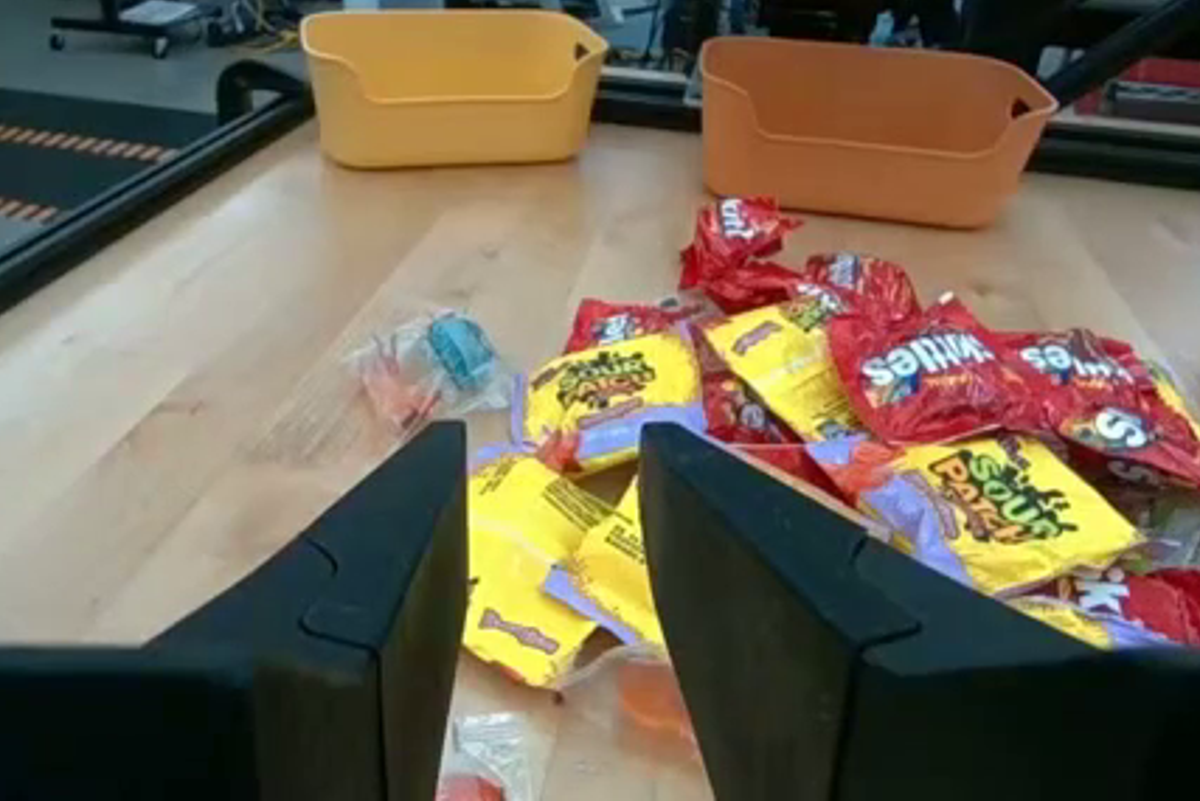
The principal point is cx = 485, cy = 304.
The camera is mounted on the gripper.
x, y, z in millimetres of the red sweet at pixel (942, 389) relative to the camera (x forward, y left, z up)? 311, -157, -29
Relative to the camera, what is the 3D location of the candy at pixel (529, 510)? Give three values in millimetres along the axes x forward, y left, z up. 298, -14, -67
